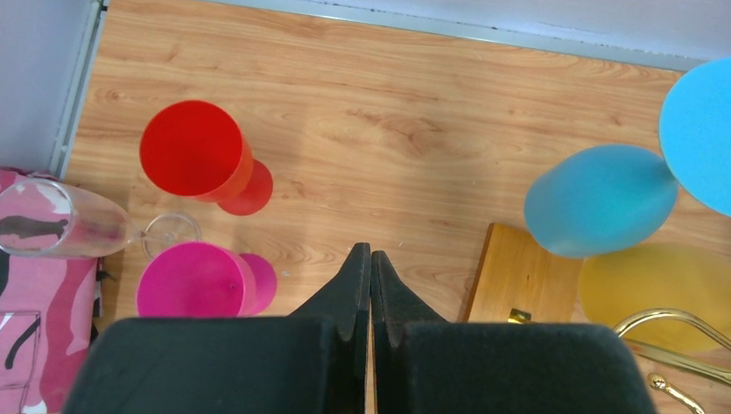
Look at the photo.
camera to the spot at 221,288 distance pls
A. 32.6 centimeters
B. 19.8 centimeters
A
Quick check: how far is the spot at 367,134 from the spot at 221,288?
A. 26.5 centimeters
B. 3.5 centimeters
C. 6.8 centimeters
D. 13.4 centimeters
A
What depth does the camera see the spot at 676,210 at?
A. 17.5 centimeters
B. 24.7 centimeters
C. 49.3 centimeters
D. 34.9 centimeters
C
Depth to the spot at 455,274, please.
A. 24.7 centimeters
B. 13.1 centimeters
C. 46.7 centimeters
C
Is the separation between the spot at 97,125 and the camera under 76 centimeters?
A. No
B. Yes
B
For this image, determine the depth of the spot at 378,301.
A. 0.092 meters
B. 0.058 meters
A
